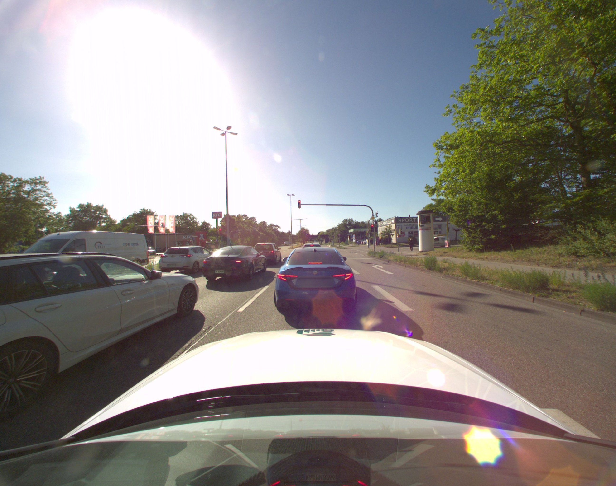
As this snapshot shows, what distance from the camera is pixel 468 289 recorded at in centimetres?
732

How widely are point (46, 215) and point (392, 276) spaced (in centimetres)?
3151

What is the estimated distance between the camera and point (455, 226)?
53.5ft

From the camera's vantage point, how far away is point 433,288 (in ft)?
24.3

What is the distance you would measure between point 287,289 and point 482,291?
6.17 metres

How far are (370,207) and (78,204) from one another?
10030 centimetres

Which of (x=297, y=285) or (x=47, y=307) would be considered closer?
(x=47, y=307)

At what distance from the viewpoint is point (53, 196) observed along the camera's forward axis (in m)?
22.5

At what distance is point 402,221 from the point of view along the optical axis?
54.6 meters

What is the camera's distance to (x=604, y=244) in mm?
8587

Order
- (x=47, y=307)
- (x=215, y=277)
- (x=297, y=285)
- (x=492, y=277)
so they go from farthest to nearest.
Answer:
(x=215, y=277)
(x=492, y=277)
(x=297, y=285)
(x=47, y=307)

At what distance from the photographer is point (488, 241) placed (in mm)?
14637

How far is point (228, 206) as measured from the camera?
86.0 feet

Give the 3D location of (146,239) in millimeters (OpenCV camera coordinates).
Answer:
(-11813, -165, 16399)

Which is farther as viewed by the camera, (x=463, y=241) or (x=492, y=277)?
(x=463, y=241)

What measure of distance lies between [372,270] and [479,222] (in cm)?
810

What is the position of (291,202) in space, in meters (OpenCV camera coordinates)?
(-5.67, -10.44, 61.82)

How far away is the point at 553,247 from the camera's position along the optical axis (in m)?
10.6

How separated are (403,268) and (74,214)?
3989 inches

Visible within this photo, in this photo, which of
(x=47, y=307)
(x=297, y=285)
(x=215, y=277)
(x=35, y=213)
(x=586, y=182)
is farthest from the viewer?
(x=35, y=213)

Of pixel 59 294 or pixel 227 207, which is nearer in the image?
pixel 59 294

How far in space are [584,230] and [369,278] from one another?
29.3 ft

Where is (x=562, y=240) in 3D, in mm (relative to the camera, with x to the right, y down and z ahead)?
(11551, -26, 10644)
